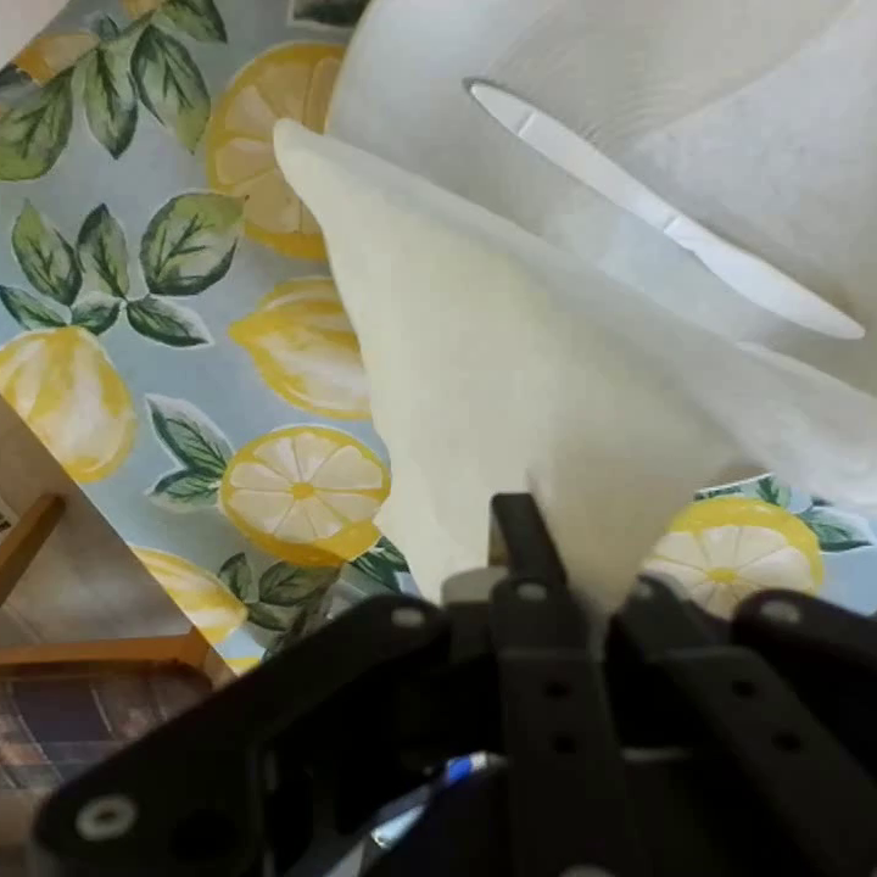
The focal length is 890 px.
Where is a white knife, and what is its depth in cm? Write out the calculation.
Position in the image: (664, 212)
Endpoints: (468, 86), (842, 338)
Size in pixels = sqrt((842 - 468)**2 + (338 - 86)**2) = 451 px
Physical size ~ 15.7 cm
Distance from the camera = focal length * physical size / size in pixels = 890 * 15.7 / 451 = 31.0 cm
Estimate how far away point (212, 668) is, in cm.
94.2
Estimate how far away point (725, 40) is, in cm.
27.8
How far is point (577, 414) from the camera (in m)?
0.15
